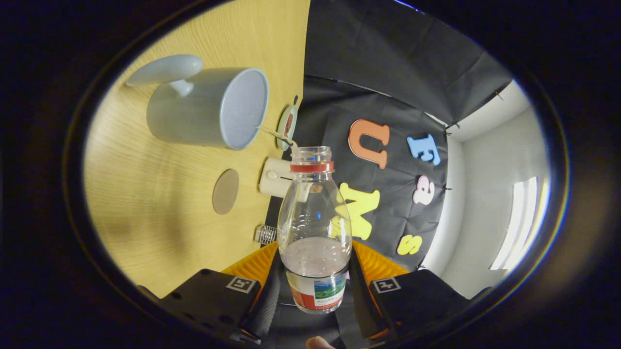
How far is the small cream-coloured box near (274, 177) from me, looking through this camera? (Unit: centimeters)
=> 48.8
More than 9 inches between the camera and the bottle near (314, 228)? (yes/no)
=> no
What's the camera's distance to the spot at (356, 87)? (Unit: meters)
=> 0.949
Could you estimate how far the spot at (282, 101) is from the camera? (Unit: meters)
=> 0.502
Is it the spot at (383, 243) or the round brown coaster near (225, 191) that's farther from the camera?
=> spot at (383, 243)
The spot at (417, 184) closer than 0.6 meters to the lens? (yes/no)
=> no
